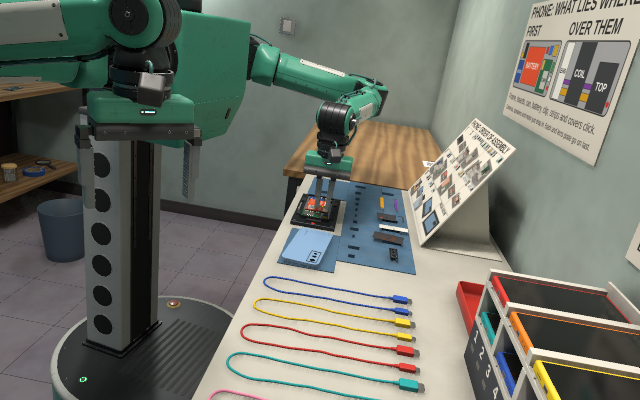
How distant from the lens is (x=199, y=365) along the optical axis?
4.465 ft

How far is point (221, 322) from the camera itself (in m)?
1.571

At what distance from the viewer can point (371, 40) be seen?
100.59 inches

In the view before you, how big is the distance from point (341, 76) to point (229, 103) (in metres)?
0.351

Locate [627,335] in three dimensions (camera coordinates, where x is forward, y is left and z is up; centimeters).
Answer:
(55.3, -36.8, -16.2)

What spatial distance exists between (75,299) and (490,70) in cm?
192.2

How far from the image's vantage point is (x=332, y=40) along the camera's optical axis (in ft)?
8.457

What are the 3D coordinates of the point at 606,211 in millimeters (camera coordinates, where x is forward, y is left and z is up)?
(735, -456, -18)

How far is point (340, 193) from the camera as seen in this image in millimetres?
1363

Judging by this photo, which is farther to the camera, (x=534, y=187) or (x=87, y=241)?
(x=87, y=241)

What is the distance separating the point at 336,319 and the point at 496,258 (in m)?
0.504

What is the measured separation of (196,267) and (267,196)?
707 millimetres

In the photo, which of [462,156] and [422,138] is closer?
[462,156]

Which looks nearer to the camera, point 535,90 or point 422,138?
point 535,90

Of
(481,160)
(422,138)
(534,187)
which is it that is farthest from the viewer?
(422,138)

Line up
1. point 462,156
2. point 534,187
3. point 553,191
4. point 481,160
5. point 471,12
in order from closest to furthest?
1. point 553,191
2. point 534,187
3. point 481,160
4. point 462,156
5. point 471,12

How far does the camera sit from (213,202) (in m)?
2.981

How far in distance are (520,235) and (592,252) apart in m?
0.315

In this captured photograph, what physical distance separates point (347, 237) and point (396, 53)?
177.8 centimetres

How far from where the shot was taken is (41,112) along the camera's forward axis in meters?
2.911

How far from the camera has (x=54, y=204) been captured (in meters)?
2.337

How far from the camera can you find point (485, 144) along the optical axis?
116.0 cm

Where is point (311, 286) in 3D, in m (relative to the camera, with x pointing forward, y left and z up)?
(0.850, 0.016, -0.159)
